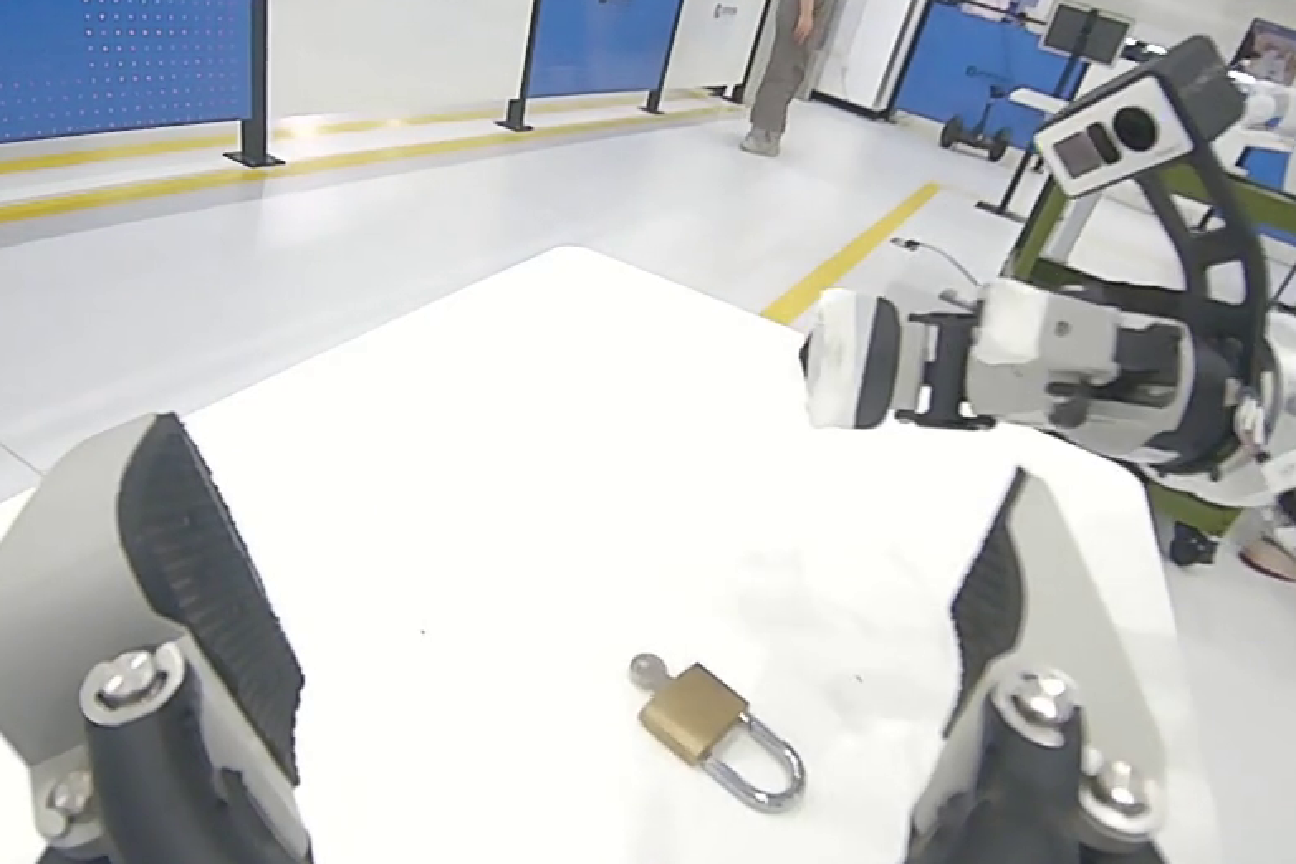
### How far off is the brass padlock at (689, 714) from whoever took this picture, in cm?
In camera coordinates, the brass padlock at (689, 714) has a depth of 35.6 centimeters.

